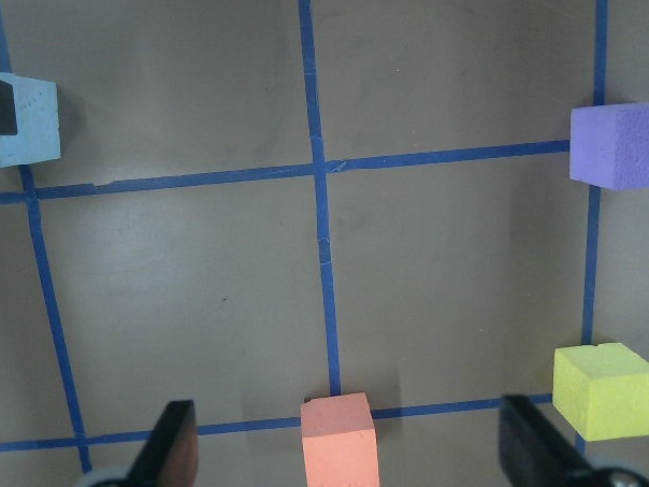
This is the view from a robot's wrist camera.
From where the picture was taken, the orange cube is about 41.3 cm away.
The end-effector-frame vertical offset from the gripper line to the orange cube comes out to 14.2 cm down.
